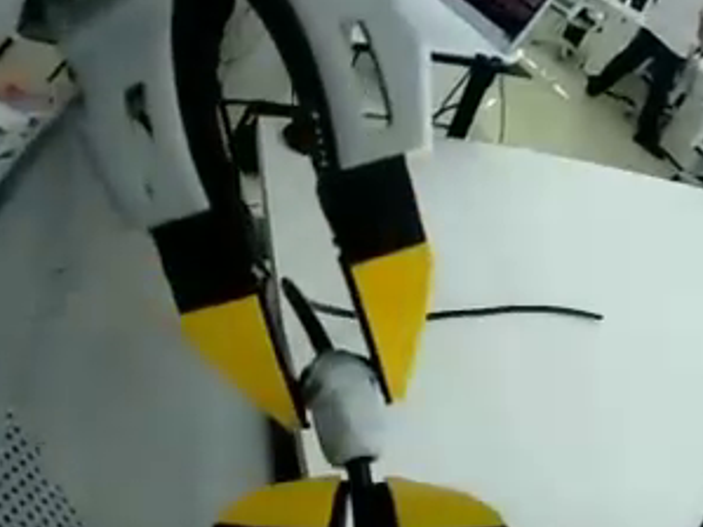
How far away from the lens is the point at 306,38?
0.325 ft

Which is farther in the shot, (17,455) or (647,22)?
(647,22)

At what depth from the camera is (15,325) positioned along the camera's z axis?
126mm

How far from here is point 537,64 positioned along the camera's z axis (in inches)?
153.90

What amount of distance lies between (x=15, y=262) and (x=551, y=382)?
42.6cm

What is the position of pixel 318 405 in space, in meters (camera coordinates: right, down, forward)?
(-0.008, 0.036, 0.122)

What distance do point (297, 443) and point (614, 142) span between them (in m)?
3.556

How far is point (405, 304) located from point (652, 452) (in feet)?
1.380

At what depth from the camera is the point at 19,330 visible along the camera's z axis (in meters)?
0.129

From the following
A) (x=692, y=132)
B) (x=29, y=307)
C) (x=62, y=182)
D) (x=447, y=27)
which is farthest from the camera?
(x=692, y=132)

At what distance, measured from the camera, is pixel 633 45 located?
3.326 metres

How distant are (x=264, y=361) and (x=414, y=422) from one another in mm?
270

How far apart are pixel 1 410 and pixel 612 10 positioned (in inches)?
200.18

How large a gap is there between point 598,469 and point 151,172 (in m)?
0.418

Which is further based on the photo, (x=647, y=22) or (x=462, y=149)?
(x=647, y=22)

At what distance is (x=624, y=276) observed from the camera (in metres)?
0.575

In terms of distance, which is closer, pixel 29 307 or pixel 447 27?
pixel 29 307

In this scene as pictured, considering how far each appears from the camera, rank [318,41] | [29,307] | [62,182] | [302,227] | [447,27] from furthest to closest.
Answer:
[447,27]
[302,227]
[62,182]
[29,307]
[318,41]

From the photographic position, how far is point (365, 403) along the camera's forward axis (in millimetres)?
120

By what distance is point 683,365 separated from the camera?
19.16 inches

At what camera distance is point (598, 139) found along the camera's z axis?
306.4 cm

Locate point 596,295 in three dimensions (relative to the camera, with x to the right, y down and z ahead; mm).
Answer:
(285, 37, 530)

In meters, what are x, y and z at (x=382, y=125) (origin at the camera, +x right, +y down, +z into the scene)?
(0.007, -0.031, 0.107)
